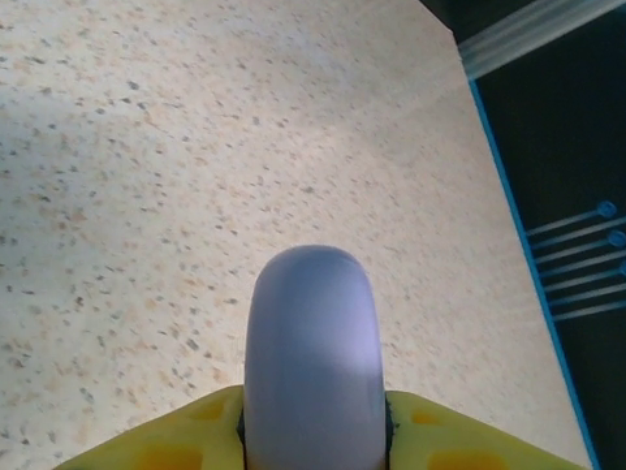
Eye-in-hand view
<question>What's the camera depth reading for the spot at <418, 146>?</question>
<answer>~428 mm.</answer>
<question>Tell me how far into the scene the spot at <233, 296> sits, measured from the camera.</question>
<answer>~209 mm.</answer>
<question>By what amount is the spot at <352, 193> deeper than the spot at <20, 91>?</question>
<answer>~150 mm.</answer>
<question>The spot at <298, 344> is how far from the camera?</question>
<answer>~67 mm.</answer>
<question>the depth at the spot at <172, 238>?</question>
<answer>~194 mm.</answer>
